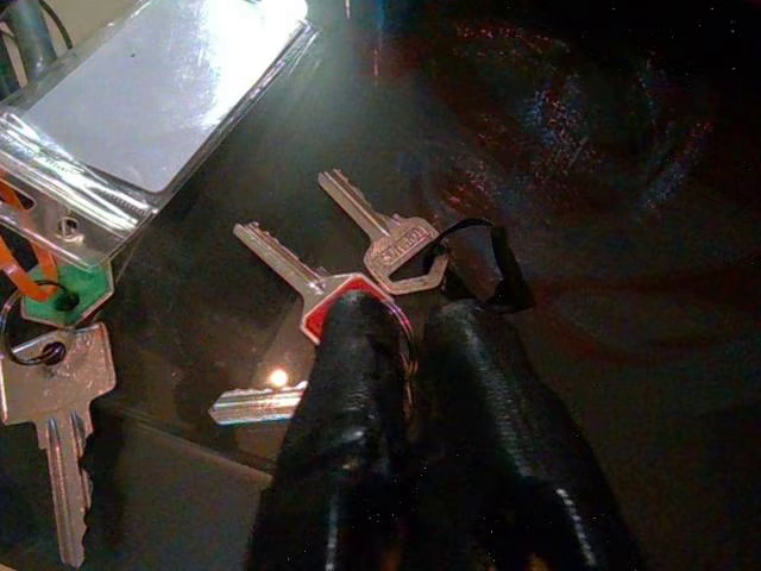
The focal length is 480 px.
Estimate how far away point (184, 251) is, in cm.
13.3
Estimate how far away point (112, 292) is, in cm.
12.5
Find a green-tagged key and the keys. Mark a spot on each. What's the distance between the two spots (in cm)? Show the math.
Green-tagged key: at (57, 394), depth ≈ 11.3 cm
Keys: at (396, 246), depth ≈ 12.3 cm
Offset in the image plane ≈ 8.8 cm
Depth offset = 12.3 - 11.3 = 1.0 cm
Total distance = √(offset in the image plane² + depth offset²) = √(8.8² + 1.0²) = 8.9 cm
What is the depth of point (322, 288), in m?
0.121
